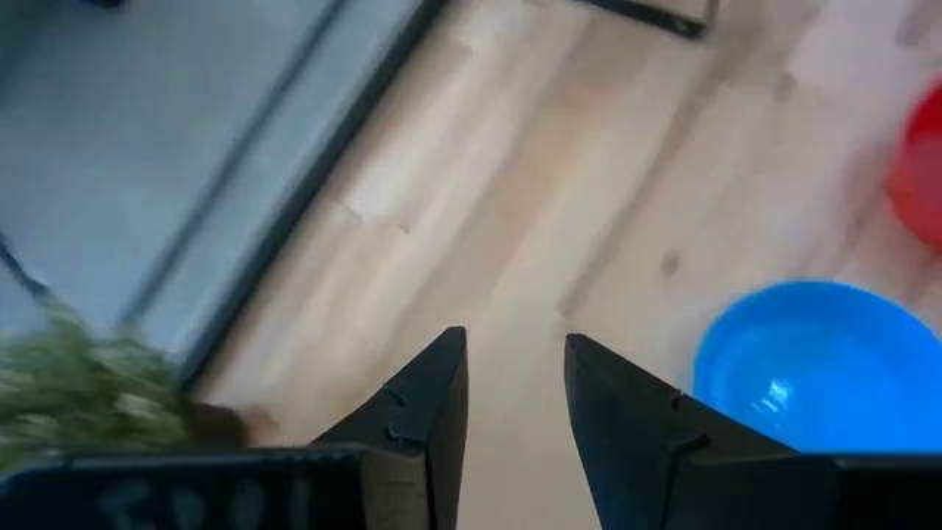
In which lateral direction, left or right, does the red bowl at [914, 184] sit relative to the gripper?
To reach the red bowl at [914, 184], the hand has to go right.
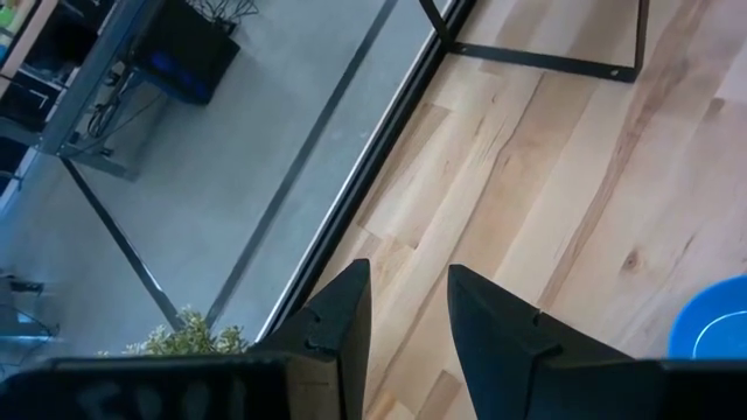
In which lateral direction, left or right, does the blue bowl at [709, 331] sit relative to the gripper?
To reach the blue bowl at [709, 331], the hand has to go right.
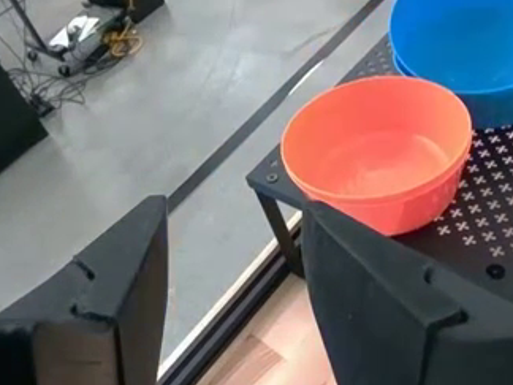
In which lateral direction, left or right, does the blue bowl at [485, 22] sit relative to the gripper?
To reach the blue bowl at [485, 22], the hand has to go right.
